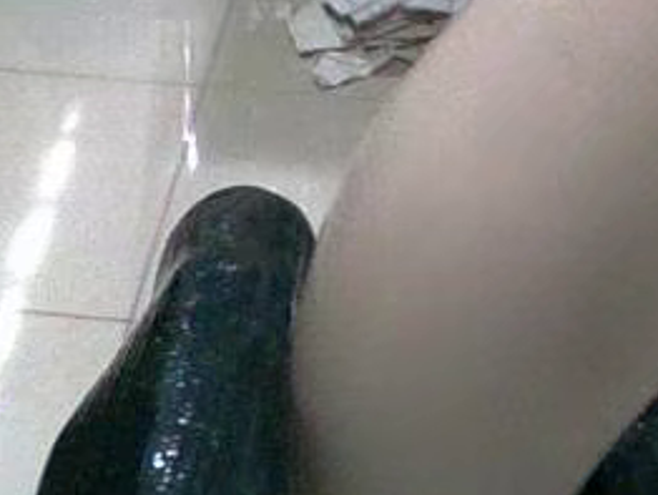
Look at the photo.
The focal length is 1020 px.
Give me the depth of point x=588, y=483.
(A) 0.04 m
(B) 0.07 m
B

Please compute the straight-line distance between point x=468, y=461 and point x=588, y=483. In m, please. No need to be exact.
0.01 m.

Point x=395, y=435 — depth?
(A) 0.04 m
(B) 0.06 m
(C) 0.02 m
B

